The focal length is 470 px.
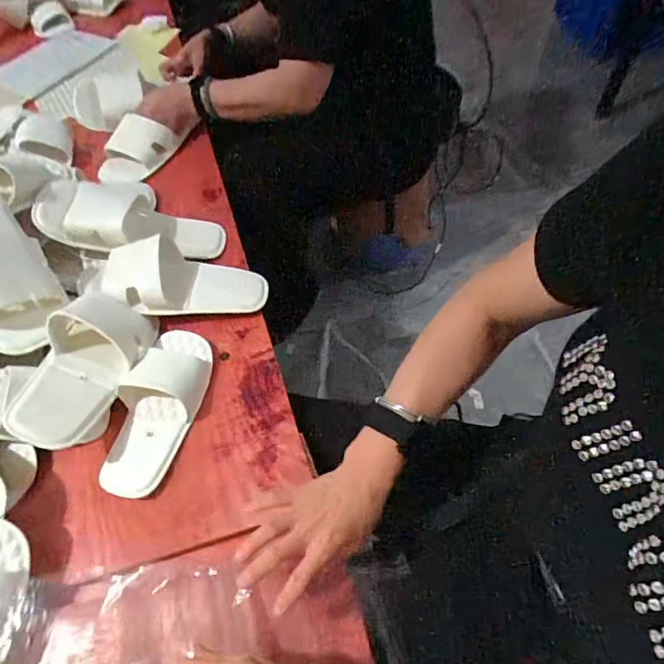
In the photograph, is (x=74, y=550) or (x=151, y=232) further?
(x=151, y=232)

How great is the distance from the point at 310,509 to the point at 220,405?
0.21 meters

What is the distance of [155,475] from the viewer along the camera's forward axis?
0.53 metres

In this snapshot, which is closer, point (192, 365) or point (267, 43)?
point (192, 365)

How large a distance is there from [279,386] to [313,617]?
26.7cm

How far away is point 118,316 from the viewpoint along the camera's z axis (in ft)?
2.03

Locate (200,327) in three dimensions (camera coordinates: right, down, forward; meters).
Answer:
(-0.183, -0.005, 0.650)

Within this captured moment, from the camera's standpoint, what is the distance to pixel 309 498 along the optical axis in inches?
17.14

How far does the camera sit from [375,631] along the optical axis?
1.455ft

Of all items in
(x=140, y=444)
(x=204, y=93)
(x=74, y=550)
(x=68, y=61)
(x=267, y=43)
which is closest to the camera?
(x=74, y=550)

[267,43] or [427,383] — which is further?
[267,43]

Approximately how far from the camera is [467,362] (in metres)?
0.40

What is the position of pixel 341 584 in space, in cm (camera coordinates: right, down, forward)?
(1.0, 25.6, 46.3)

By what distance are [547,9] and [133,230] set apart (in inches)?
21.36

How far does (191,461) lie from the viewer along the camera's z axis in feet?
1.79

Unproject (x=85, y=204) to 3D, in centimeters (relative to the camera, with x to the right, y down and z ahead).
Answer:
(-34.9, -17.8, 66.7)

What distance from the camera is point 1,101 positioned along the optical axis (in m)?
1.01

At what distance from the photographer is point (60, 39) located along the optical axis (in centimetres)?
104.8

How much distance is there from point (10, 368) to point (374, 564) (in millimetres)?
482

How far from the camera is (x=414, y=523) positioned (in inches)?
19.12

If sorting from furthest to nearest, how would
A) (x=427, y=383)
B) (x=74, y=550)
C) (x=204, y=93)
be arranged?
1. (x=204, y=93)
2. (x=74, y=550)
3. (x=427, y=383)

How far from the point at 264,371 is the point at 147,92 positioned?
57.2cm

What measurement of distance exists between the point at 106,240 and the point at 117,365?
0.650ft
